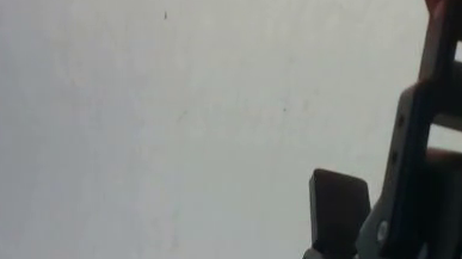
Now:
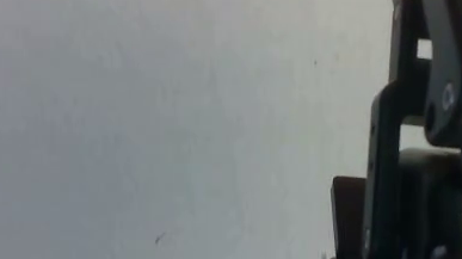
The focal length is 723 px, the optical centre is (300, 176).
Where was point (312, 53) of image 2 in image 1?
[284, 100]
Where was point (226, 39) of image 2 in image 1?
[206, 78]
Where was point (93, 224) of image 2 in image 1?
[18, 250]
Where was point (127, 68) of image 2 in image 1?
[99, 94]
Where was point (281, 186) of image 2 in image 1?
[223, 223]
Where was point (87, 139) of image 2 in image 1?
[36, 161]
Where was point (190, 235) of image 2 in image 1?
out of view
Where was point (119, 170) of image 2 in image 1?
[63, 195]
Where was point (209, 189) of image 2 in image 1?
[151, 221]
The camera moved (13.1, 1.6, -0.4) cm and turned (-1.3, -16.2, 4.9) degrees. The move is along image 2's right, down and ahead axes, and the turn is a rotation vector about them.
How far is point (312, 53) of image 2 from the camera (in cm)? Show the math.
Match in image 1: (284, 100)
Lens distortion: small
With the camera's turn undone = (284, 100) rotated by (1.3, 16.2, -4.9) degrees = (485, 73)
Shift in x = 485 - 312 = 173 px
Pixels from centre = 485 - 300 = 185 px
Depth = (focal length * move right - pixels from centre * move ahead) / shift = (723 * 13.1 - 185 * (-0.4)) / 173 = (9471.3 - (-74)) / 173 = 9545.3 / 173 = 55.2 cm
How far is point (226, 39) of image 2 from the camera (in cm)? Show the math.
Match in image 1: (206, 78)
Lens distortion: small
With the camera's turn undone = (206, 78) rotated by (1.3, 16.2, -4.9) degrees = (403, 61)
Shift in x = 403 - 226 = 177 px
Pixels from centre = 403 - 300 = 103 px
Depth = (focal length * move right - pixels from centre * move ahead) / shift = (723 * 13.1 - 103 * (-0.4)) / 177 = (9471.3 - (-41.2)) / 177 = 9512.5 / 177 = 53.7 cm
